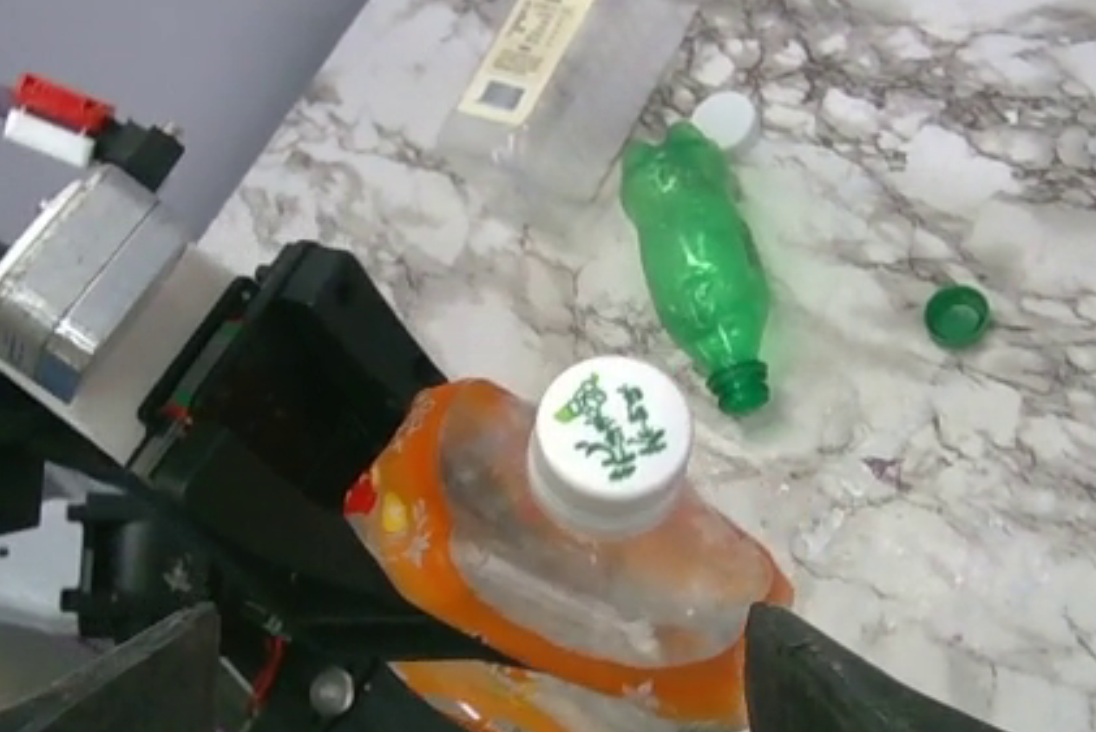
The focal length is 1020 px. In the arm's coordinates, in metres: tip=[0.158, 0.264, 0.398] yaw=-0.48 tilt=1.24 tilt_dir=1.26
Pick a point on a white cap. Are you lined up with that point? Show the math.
White cap: at (610, 444)
Spot straight below the gripper: (680, 705)
Offset right in the picture ≈ 0.011 m, after correcting for the viewing angle (in raw pixels, the point is left of the landing spot)
Offset up in the picture ≈ 0.038 m
Picture right, in the arm's axes = (cos(yaw), sin(yaw)) = (cos(-0.48), sin(-0.48)) = (0.887, -0.462)
Picture up, in the arm's axes = (-sin(yaw), cos(yaw)) = (0.462, 0.887)
Move = offset right * picture right + offset up * picture up = 0.011 * (0.887, -0.462) + 0.038 * (0.462, 0.887) = (0.027, 0.029) m
Goal = tip + move = (0.158, 0.264) + (0.027, 0.029) = (0.185, 0.293) m
Distance to move = sqrt(0.027^2 + 0.029^2) = 0.040 m
Lined up (within 0.02 m)? 0.040 >= 0.02, so no
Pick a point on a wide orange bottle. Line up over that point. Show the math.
Wide orange bottle: at (618, 600)
Spot straight below the gripper: (680, 705)
Offset right in the picture ≈ -0.007 m
Offset up in the picture ≈ 0.021 m
Picture right, in the arm's axes = (cos(yaw), sin(yaw)) = (cos(-0.48), sin(-0.48)) = (0.887, -0.462)
Picture up, in the arm's axes = (-sin(yaw), cos(yaw)) = (0.462, 0.887)
Move = offset right * picture right + offset up * picture up = -0.007 * (0.887, -0.462) + 0.021 * (0.462, 0.887) = (0.003, 0.022) m
Goal = tip + move = (0.158, 0.264) + (0.003, 0.022) = (0.161, 0.286) m
Distance to move = sqrt(0.003^2 + 0.022^2) = 0.022 m
Already lined up (within 0.02 m)? 0.022 >= 0.02, so no
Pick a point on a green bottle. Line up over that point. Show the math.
Green bottle: at (709, 287)
Spot straight below the gripper: (680, 705)
Offset right in the picture ≈ -0.041 m, after correcting for the viewing angle (in raw pixels, the point is right of the landing spot)
Offset up in the picture ≈ 0.238 m
Picture right, in the arm's axes = (cos(yaw), sin(yaw)) = (cos(-0.48), sin(-0.48)) = (0.887, -0.462)
Picture up, in the arm's axes = (-sin(yaw), cos(yaw)) = (0.462, 0.887)
Move = offset right * picture right + offset up * picture up = -0.041 * (0.887, -0.462) + 0.238 * (0.462, 0.887) = (0.074, 0.230) m
Goal = tip + move = (0.158, 0.264) + (0.074, 0.230) = (0.232, 0.494) m
Distance to move = sqrt(0.074^2 + 0.230^2) = 0.242 m
Already lined up (within 0.02 m)? 0.242 >= 0.02, so no
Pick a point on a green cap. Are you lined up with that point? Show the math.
Green cap: at (959, 313)
Spot straight below the gripper: (680, 705)
Offset right in the picture ≈ 0.072 m
Offset up in the picture ≈ 0.217 m
Picture right, in the arm's axes = (cos(yaw), sin(yaw)) = (cos(-0.48), sin(-0.48)) = (0.887, -0.462)
Picture up, in the arm's axes = (-sin(yaw), cos(yaw)) = (0.462, 0.887)
Move = offset right * picture right + offset up * picture up = 0.072 * (0.887, -0.462) + 0.217 * (0.462, 0.887) = (0.164, 0.159) m
Goal = tip + move = (0.158, 0.264) + (0.164, 0.159) = (0.322, 0.423) m
Distance to move = sqrt(0.164^2 + 0.159^2) = 0.228 m
Lined up (within 0.02 m)? 0.228 >= 0.02, so no
